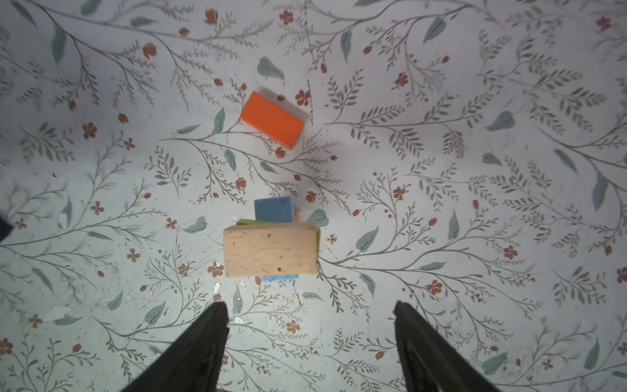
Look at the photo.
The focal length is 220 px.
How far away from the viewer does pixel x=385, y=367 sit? 247 mm.
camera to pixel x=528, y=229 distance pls 241 mm.
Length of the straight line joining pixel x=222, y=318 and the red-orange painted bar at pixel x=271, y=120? 177 mm.
